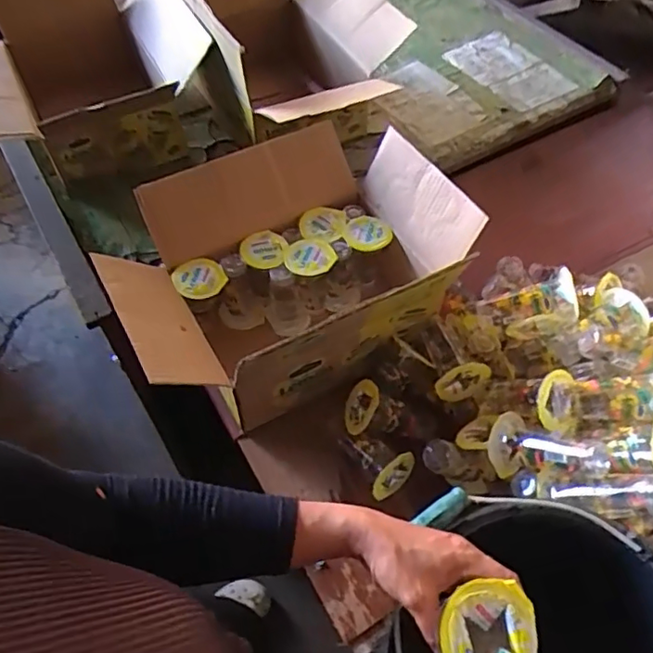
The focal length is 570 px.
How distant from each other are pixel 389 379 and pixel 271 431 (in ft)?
0.616

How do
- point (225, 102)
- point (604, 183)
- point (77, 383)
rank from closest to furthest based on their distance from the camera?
point (225, 102)
point (604, 183)
point (77, 383)

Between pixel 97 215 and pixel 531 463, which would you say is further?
pixel 97 215

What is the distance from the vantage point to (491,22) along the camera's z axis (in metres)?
1.419

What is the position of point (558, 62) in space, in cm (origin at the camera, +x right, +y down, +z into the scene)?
(52.4, -59.5, 129.7)

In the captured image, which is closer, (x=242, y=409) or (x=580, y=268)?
(x=242, y=409)

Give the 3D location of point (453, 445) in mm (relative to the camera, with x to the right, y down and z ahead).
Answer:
(159, 149, 721)

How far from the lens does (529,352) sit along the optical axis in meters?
0.788

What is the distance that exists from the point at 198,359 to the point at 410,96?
818 millimetres

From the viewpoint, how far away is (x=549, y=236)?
3.427ft

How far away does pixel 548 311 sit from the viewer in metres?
0.755

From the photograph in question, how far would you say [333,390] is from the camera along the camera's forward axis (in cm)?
82.8

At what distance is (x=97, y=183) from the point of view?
96.8 cm

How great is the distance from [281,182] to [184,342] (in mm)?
295

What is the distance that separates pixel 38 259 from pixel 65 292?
14.4cm

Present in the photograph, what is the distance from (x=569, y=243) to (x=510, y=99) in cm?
36.3

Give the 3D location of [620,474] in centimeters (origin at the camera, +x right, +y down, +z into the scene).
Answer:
(31.6, 15.9, 62.0)

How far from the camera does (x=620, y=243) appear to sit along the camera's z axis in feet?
3.469

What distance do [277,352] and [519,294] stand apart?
0.341 meters

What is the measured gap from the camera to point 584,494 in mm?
643

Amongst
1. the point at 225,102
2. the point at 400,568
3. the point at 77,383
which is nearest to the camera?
the point at 400,568

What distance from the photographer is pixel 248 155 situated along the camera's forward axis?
2.736 feet

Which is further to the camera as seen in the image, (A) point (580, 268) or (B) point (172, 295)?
(A) point (580, 268)
